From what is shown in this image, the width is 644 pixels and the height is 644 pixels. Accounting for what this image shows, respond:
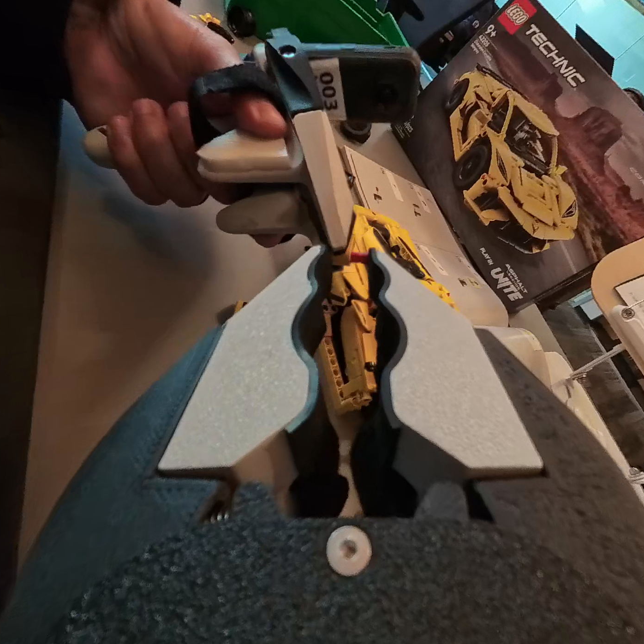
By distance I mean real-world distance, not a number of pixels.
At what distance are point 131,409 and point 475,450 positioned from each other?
68mm

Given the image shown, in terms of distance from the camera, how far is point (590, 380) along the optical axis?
271.0 centimetres

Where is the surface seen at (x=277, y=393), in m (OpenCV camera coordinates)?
(-0.009, 0.014, 0.080)

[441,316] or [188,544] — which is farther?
[441,316]

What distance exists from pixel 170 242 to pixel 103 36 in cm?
11.2

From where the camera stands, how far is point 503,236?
20.06 inches

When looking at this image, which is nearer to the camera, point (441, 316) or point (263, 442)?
point (263, 442)

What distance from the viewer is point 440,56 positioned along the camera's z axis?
4.244 feet

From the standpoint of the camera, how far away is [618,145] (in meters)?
0.406

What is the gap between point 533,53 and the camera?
460 millimetres

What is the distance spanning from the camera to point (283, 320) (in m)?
0.099

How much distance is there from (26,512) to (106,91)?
0.199 metres

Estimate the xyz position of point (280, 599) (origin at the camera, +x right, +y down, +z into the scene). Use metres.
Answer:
(-0.004, 0.033, 0.049)

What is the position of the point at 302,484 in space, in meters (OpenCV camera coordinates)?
(-0.009, 0.091, 0.220)

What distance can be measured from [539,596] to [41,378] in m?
0.196

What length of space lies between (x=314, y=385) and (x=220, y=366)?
0.073ft

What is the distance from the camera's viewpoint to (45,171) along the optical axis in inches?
8.15

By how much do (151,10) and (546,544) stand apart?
26.1 cm

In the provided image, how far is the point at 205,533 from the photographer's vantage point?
55mm

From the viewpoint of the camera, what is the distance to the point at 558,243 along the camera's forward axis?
0.461 meters
